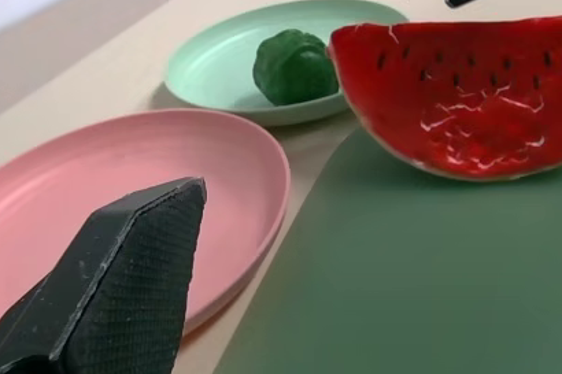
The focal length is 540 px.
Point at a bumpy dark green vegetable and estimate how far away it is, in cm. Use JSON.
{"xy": [294, 71], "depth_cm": 35.1}
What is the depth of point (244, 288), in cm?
25.0
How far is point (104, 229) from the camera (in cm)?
7.2
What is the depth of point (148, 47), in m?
0.531
